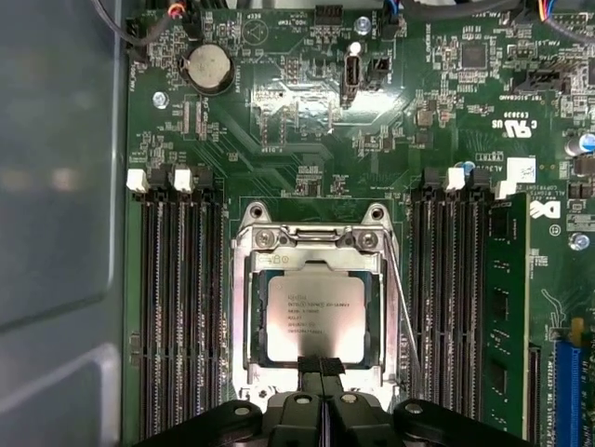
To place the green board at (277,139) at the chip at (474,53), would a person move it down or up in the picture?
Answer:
up
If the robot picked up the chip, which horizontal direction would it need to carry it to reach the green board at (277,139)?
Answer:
left
